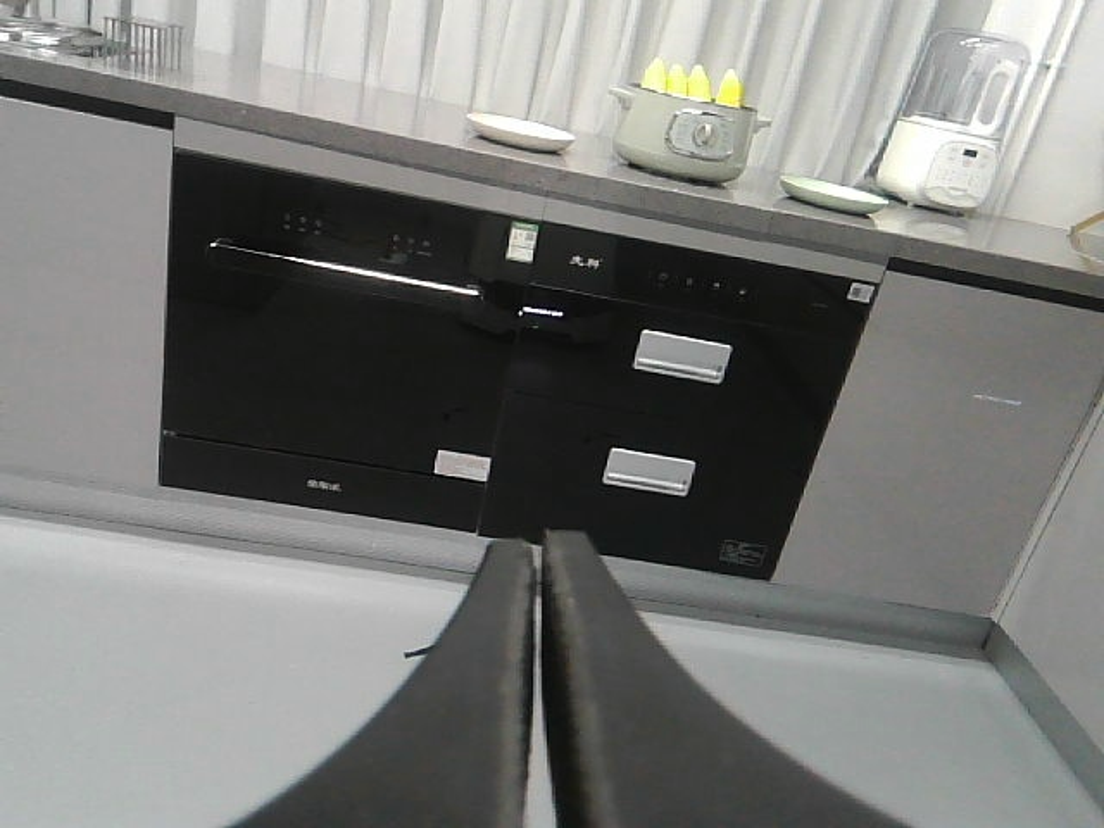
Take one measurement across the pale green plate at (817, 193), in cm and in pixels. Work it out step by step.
Real size ≈ 18.3 cm
Edge pixels: (781, 185), (883, 208)
Size in pixels = √((883 - 781)² + (208 - 185)²) = 105 px
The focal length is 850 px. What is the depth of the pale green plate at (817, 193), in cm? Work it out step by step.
Depth = focal length · real size / size in pixels = 850 · 18.3 / 105 = 148.1 cm
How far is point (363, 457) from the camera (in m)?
1.555
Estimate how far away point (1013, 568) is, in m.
1.693
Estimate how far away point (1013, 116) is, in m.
1.905
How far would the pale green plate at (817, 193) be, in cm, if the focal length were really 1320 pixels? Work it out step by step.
Depth = focal length · real size / size in pixels = 1320 · 18.3 / 105 = 230.1 cm
